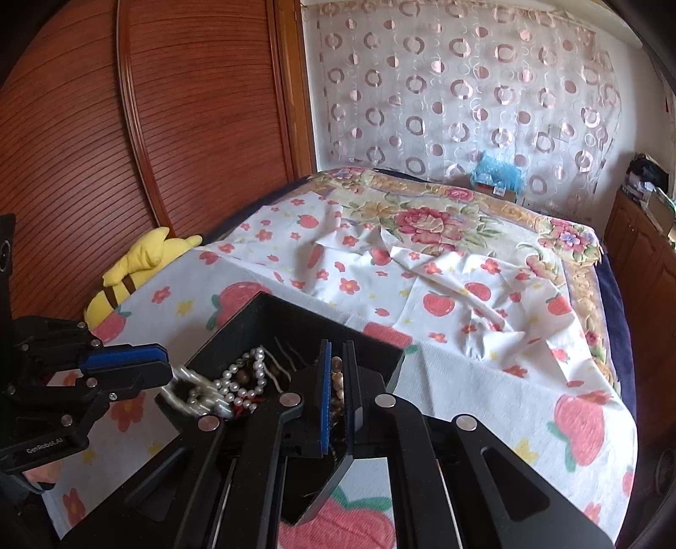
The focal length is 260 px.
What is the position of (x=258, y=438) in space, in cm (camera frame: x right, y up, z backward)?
(-2.1, -4.2, -6.0)

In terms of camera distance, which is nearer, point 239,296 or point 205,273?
point 239,296

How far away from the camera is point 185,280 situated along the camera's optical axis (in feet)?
1.083

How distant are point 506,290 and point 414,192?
26.72 inches

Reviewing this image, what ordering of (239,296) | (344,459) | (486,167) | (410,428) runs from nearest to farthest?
1. (410,428)
2. (344,459)
3. (239,296)
4. (486,167)

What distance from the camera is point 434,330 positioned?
543mm

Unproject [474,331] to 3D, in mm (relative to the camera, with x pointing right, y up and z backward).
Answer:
(302, -103, -508)

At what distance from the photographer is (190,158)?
2.427ft

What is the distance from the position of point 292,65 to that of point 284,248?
1706 mm

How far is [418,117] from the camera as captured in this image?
149.9 centimetres

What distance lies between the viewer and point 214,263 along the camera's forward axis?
13.85 inches

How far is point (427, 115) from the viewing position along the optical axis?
1456 mm

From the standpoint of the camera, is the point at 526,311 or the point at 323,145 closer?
the point at 526,311

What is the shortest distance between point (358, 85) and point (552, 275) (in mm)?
1800

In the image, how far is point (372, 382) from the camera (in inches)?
3.60

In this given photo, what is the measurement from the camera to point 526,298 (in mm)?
546

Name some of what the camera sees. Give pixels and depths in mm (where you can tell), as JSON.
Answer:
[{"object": "black open box", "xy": [270, 321], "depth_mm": 218}, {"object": "wooden wardrobe", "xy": [126, 126]}, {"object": "tan bead necklace", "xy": [336, 380]}, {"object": "pearls", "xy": [198, 390], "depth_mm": 159}, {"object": "yellow plush toy", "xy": [143, 262], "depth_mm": 492}]

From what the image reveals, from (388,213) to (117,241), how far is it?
39.51 inches
